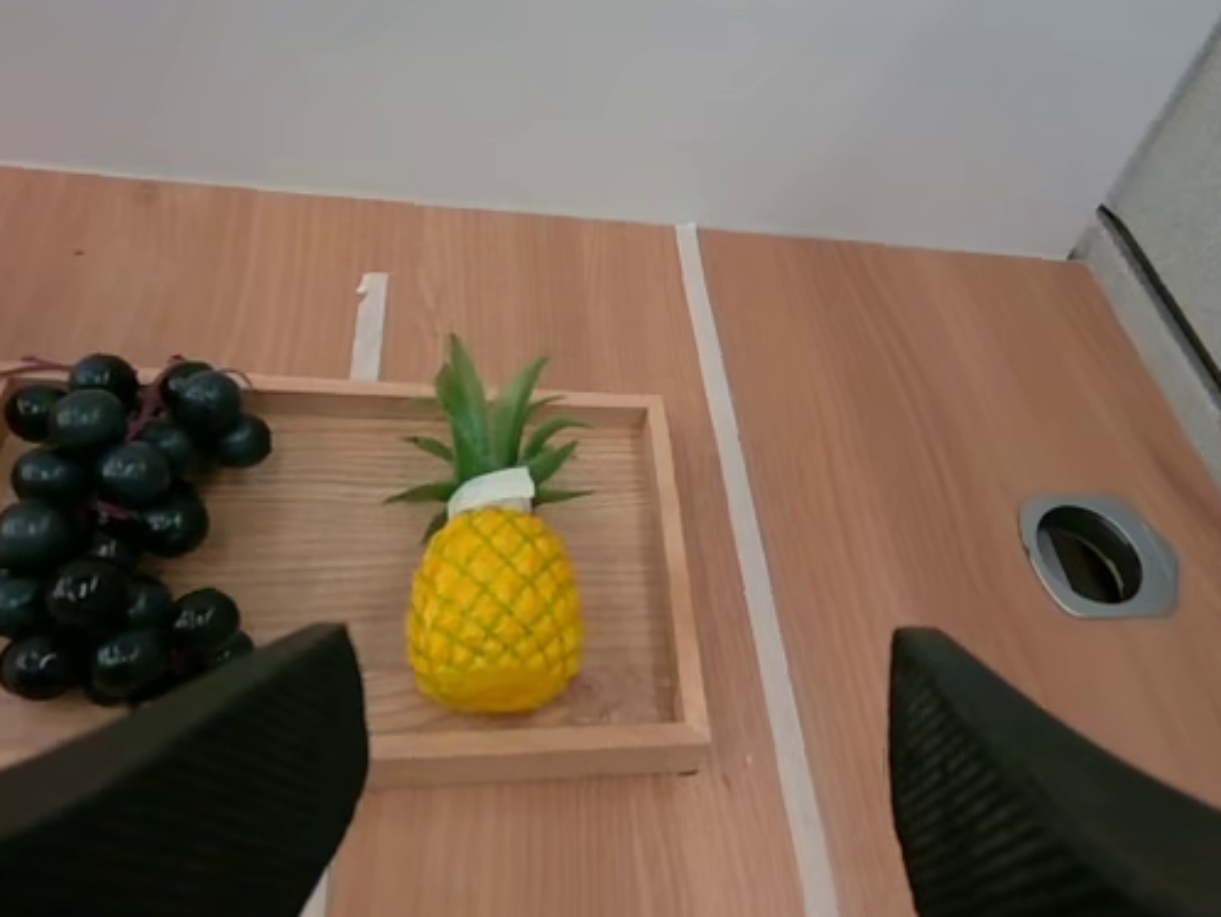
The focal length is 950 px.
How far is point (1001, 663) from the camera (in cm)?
40.6
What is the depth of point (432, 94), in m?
0.47
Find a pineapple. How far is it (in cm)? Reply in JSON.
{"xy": [496, 604], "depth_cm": 29.7}
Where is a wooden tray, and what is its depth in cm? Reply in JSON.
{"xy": [305, 547], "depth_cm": 35.5}
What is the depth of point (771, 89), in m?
0.50
